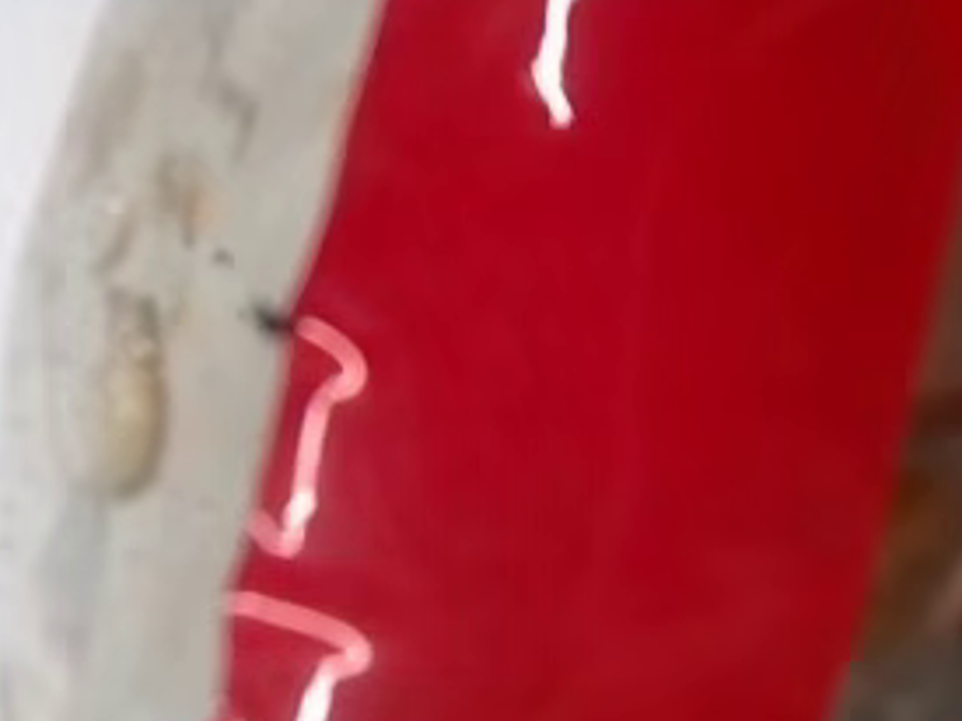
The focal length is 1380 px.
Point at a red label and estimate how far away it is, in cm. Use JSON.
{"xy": [613, 309], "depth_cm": 12.4}
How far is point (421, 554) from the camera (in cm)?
12.0
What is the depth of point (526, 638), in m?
0.119
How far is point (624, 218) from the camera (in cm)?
12.6
